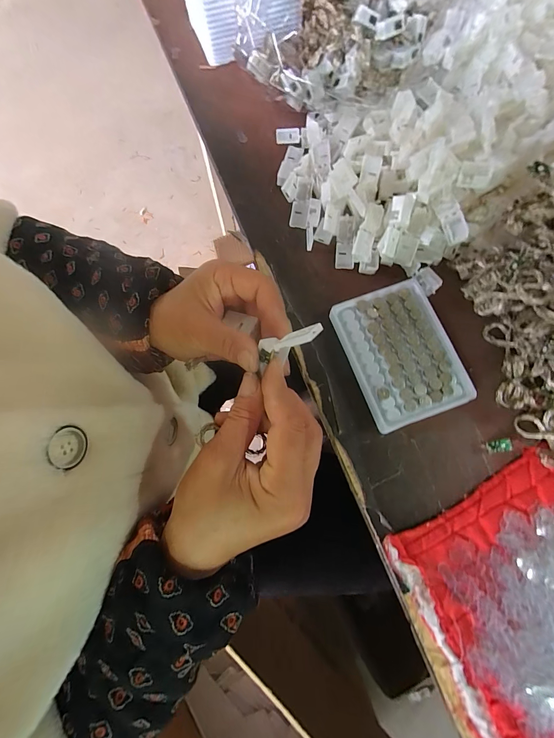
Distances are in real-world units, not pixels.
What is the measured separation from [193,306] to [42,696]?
0.226m

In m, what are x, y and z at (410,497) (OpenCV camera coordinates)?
(0.121, 0.117, 0.290)

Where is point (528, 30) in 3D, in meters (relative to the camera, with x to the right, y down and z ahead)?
(0.259, -0.349, 0.329)

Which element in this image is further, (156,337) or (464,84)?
(464,84)

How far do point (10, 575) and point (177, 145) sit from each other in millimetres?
1571

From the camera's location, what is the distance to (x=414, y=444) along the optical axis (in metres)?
0.301

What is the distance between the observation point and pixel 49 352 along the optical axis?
0.196m

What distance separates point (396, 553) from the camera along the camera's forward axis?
27.3cm

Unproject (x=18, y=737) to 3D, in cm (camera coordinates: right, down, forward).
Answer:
(-11.8, 16.9, 14.6)

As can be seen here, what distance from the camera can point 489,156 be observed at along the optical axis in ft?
0.942

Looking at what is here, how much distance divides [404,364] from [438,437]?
76 mm

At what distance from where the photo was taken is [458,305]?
0.341m

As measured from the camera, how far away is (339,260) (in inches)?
13.69

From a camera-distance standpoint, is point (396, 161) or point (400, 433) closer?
point (400, 433)

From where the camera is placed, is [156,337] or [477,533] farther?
[477,533]

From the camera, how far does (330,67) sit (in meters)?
0.367

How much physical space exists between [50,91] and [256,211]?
6.244 ft

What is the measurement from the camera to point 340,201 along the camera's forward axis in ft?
1.128

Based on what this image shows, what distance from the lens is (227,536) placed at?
17.5 centimetres

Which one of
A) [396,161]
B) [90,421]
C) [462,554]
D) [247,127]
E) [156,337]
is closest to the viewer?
[90,421]

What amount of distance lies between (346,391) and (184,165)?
139.2 cm

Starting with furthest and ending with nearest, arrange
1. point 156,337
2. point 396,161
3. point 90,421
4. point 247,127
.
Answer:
point 247,127, point 396,161, point 156,337, point 90,421

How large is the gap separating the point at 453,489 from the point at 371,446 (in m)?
0.081
